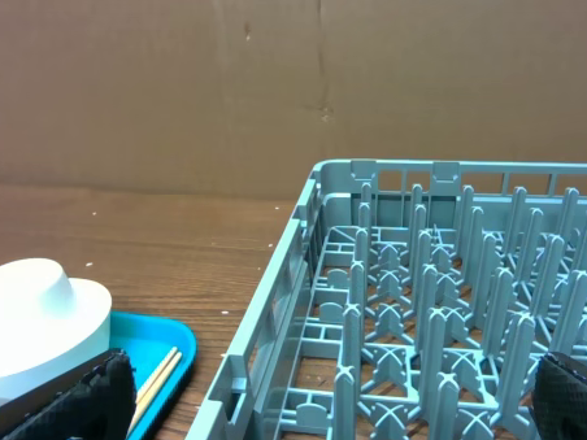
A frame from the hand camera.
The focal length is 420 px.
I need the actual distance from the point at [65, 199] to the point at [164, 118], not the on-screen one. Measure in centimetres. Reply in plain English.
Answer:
A straight line from the point at [65, 199] to the point at [164, 118] would be 22.2 cm long.
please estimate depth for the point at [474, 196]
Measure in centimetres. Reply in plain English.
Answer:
The camera is separated from the point at [474, 196] by 45.7 cm.
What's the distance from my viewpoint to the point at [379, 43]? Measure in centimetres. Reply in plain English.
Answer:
The point at [379, 43] lies at roughly 53.4 cm from the camera.
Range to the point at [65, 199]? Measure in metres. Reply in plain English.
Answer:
The point at [65, 199] is at a depth of 0.727 m.
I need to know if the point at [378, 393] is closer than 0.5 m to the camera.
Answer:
yes
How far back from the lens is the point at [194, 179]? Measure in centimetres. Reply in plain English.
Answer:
In camera coordinates, the point at [194, 179] has a depth of 69.9 cm.
